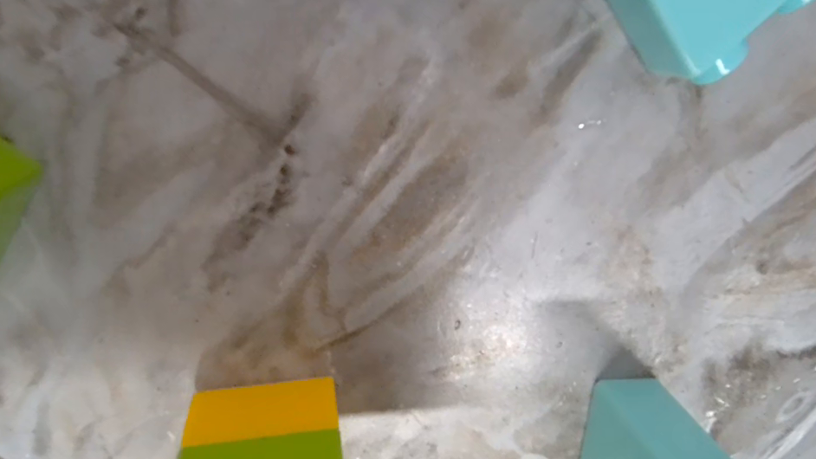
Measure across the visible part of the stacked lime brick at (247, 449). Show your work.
Actual size ≈ 3.1 cm
Opposite edges: (177, 458), (341, 439)
Apparent size = √((341 − 177)² + (458 − 439)²) = 165 px
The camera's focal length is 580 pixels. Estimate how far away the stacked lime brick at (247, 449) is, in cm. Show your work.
Distance = focal length × actual size ÷ apparent size = 580 × 3.1 ÷ 165 = 10.9 cm
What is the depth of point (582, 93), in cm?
11.2
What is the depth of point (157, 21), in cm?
10.2
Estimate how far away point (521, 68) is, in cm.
10.9
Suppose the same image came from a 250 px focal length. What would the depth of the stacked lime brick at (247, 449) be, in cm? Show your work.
Distance = focal length × actual size ÷ apparent size = 250 × 3.1 ÷ 165 = 4.7 cm
